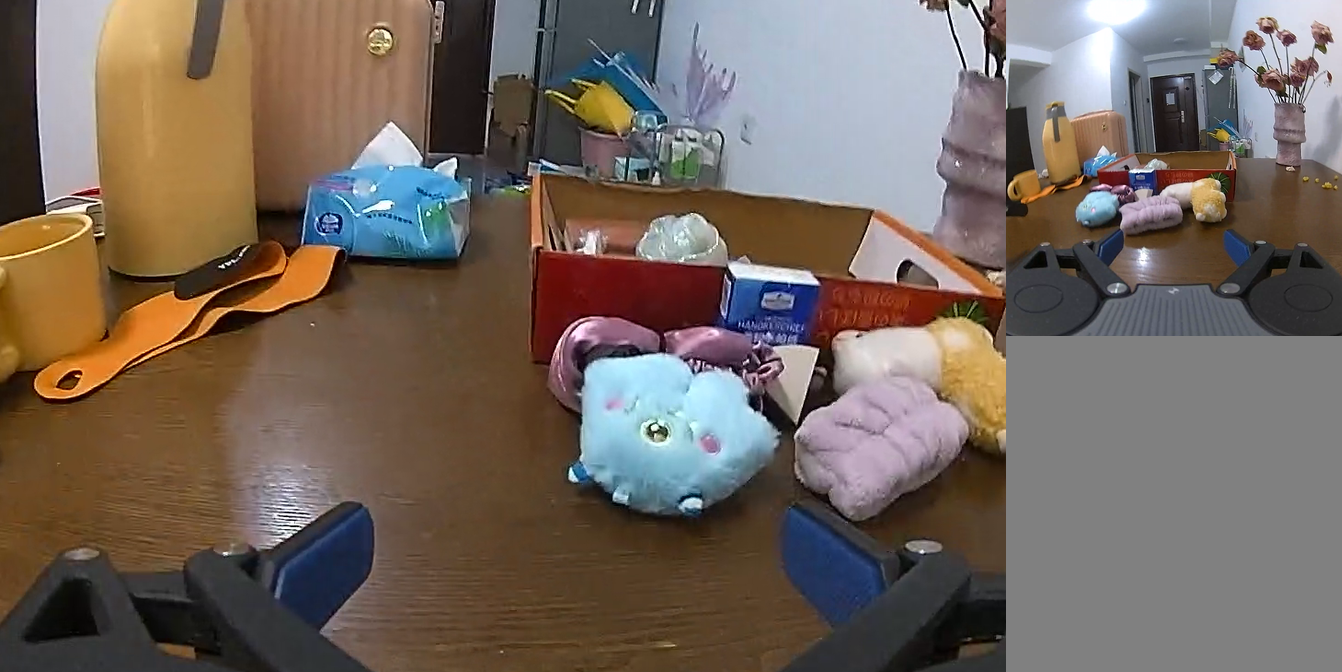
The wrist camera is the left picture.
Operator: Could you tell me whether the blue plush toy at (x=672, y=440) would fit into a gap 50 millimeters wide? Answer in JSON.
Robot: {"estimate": false}
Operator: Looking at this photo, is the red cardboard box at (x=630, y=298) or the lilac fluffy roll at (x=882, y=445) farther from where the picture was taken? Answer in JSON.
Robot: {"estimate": "red cardboard box"}
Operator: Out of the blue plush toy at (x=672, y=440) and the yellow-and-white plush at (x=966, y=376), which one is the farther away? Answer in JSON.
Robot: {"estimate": "yellow-and-white plush"}
